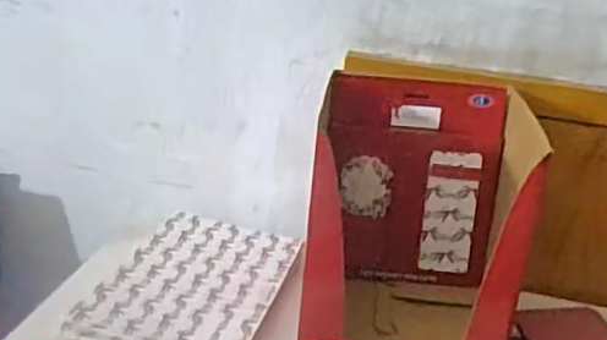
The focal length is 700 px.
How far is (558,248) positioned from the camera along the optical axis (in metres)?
0.86

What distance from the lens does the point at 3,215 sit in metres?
0.98

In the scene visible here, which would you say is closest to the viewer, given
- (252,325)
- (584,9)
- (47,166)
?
(252,325)

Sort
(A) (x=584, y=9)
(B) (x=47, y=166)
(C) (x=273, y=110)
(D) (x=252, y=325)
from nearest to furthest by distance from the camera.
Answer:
(D) (x=252, y=325)
(A) (x=584, y=9)
(C) (x=273, y=110)
(B) (x=47, y=166)

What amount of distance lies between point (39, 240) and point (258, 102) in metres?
0.37

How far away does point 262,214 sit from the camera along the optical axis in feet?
3.05

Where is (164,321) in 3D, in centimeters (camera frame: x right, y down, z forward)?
(-13.8, 15.0, 69.5)

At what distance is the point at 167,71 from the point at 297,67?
17.8cm

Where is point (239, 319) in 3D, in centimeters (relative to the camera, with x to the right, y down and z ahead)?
(-6.5, 15.3, 71.0)

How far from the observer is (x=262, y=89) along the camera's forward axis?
2.921 ft

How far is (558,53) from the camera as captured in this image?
2.640ft

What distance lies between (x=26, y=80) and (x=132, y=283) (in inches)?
14.72

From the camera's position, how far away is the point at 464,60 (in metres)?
0.82

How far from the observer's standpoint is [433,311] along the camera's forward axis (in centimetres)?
77.9

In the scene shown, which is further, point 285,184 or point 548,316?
point 285,184

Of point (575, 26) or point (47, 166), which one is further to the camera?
point (47, 166)

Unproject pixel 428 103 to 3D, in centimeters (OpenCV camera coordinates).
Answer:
(14.6, -7.7, 81.2)

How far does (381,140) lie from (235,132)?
20.2 cm

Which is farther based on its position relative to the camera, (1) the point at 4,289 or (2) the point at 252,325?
(1) the point at 4,289

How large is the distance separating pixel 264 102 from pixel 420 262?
11.03 inches

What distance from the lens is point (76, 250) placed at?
3.273 feet

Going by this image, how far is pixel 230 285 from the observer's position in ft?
2.53

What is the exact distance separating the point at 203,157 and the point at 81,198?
193 millimetres
